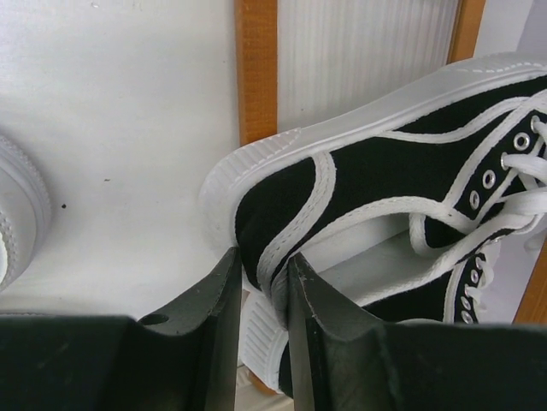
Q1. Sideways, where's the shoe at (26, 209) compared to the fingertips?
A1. Left 9.4 cm.

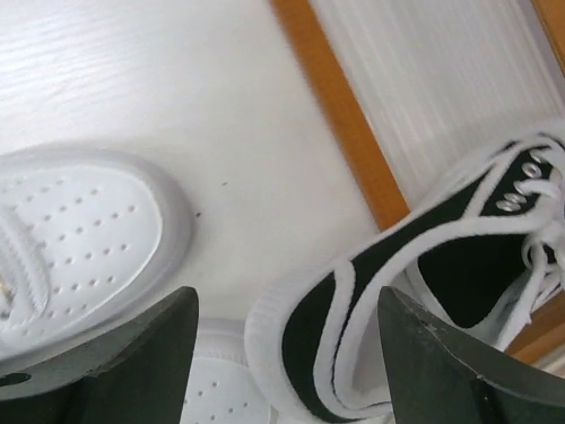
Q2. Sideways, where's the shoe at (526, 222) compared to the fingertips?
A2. Right 9.7 cm.

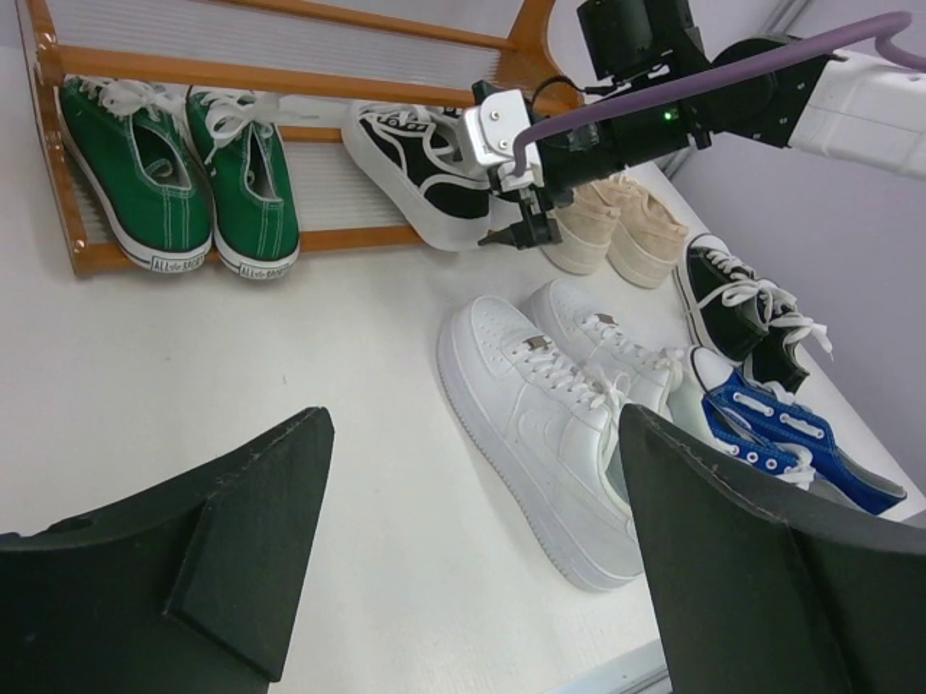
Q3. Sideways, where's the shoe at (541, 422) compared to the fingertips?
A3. Right 5.3 cm.

